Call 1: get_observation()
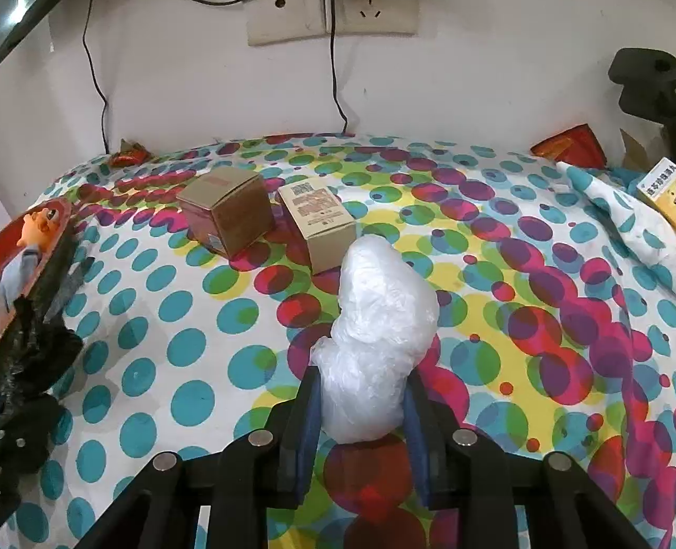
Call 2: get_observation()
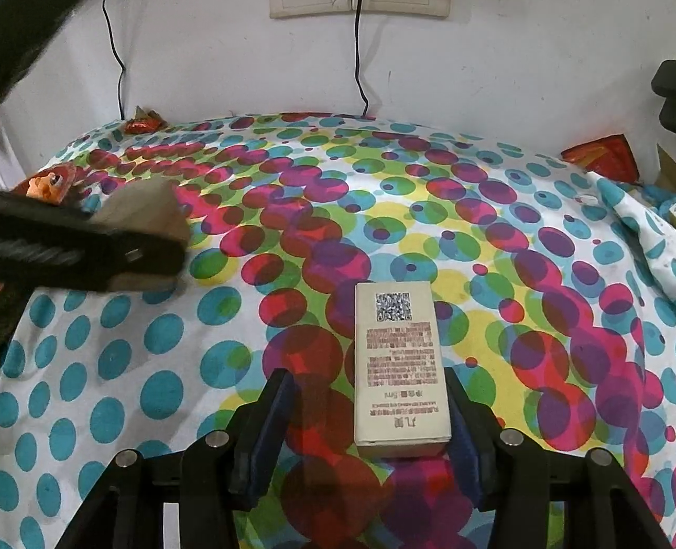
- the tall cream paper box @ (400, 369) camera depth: 3.8 in
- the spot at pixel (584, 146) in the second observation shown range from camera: 9.0 in
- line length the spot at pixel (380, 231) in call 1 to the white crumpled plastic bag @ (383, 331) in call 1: 4.6 in
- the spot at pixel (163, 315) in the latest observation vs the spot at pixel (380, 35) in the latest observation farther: The spot at pixel (380, 35) in the latest observation
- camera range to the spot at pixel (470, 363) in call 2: 5.0 in
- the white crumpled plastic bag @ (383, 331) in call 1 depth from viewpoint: 4.0 in
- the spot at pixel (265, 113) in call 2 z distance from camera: 13.2 in
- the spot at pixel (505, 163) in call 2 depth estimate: 9.4 in
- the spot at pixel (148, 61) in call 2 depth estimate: 12.1 in
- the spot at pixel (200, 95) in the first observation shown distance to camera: 12.7 in
